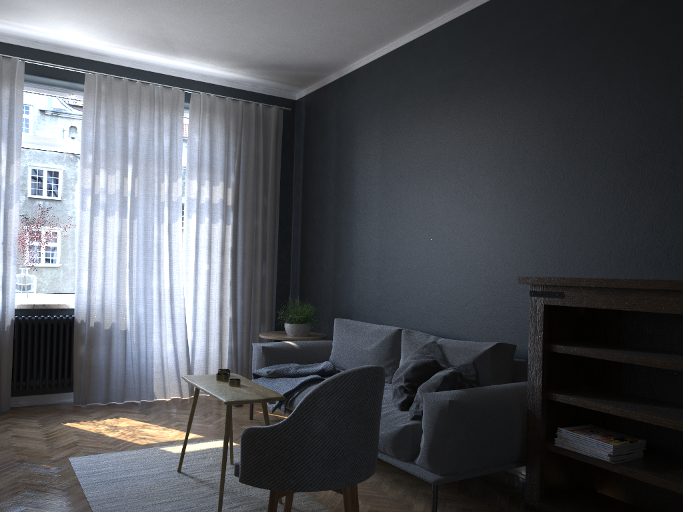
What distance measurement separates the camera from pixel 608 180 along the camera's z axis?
120 inches

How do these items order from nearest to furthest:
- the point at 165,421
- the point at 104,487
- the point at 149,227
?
1. the point at 104,487
2. the point at 165,421
3. the point at 149,227

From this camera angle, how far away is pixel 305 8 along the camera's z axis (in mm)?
4124

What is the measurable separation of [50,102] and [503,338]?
4270 mm

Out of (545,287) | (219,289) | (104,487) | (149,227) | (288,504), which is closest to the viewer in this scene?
(288,504)

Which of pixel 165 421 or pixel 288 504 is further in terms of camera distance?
pixel 165 421

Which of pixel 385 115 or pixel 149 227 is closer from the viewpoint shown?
pixel 385 115

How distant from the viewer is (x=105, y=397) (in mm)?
4966

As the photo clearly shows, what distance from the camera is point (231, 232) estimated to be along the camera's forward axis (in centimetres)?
560

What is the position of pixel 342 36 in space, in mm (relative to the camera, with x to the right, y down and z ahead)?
(8, -1779, 4589)

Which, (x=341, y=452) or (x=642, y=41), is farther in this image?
(x=642, y=41)

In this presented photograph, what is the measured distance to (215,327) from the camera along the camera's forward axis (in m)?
5.51

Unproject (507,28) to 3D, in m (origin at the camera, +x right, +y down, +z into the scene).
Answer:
(1.03, -1.47, 3.67)

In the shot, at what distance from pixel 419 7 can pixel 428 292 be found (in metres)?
1.98

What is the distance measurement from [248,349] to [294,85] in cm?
262

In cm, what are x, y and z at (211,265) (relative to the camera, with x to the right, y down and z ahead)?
(-120, 0, 546)

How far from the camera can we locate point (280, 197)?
6.06m

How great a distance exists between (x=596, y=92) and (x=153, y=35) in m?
3.35

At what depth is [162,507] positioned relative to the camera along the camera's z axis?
9.39ft

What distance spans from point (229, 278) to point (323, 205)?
1121mm

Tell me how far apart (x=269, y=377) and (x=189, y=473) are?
1.05 meters

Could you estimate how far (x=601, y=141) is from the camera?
309 centimetres

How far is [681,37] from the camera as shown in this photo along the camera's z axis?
2.75 metres
